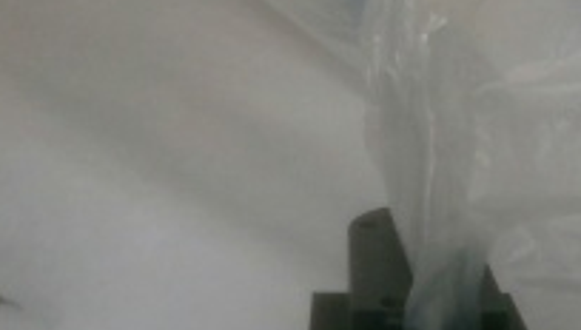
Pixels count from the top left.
Operator: Is the spot at (109, 61) less than 0.14 m out from the lens? (Y/N)
Robot: N
Operator: More than 0.1 m between the camera and the spot at (209, 194)? (Y/N)
Robot: Y
Operator: Depth estimate for the spot at (536, 92), please.
Robot: 0.108 m
Operator: Which is nearer to us in this shot, the spot at (75, 285) or the spot at (266, 115)?
Robot: the spot at (75, 285)
Operator: Between the spot at (300, 203) and the spot at (209, 194), how far is it?
Robot: 0.030 m
Operator: What distance separates the spot at (300, 203) from the camera?
Robot: 0.201 m
Operator: Give the depth of the spot at (260, 72) relative to the camera.
Robot: 0.243 m
